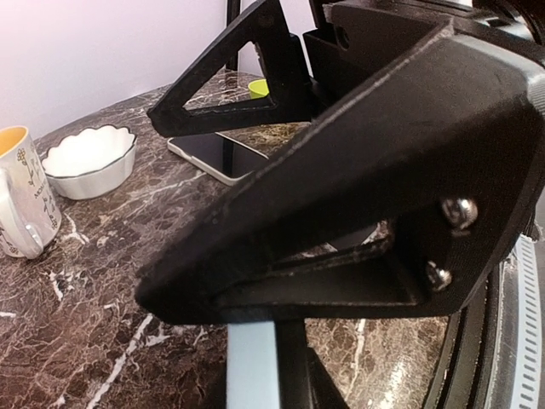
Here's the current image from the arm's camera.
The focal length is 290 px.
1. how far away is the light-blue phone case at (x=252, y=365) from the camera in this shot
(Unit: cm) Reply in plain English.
The light-blue phone case at (x=252, y=365) lies at roughly 6.1 centimetres from the camera.
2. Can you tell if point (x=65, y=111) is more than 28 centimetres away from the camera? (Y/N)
Y
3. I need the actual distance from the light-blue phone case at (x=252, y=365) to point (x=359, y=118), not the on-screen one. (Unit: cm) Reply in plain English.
As the crow flies, the light-blue phone case at (x=252, y=365) to point (x=359, y=118) is 5.7 centimetres.
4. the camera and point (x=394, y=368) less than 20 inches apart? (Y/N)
Y
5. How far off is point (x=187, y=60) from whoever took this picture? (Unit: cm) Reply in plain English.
Point (x=187, y=60) is at a depth of 73.5 centimetres.
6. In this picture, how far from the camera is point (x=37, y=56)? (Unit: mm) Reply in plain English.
Point (x=37, y=56) sits 399 millimetres from the camera.
